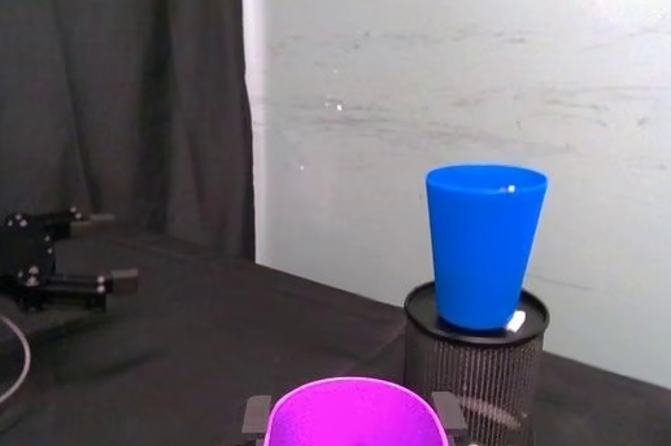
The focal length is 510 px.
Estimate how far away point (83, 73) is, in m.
0.787
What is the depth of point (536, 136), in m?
0.693
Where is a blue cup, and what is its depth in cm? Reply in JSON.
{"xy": [486, 208], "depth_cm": 24.7}
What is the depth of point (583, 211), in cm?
68.0
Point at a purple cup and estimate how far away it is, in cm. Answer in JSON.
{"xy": [356, 445], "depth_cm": 16.9}
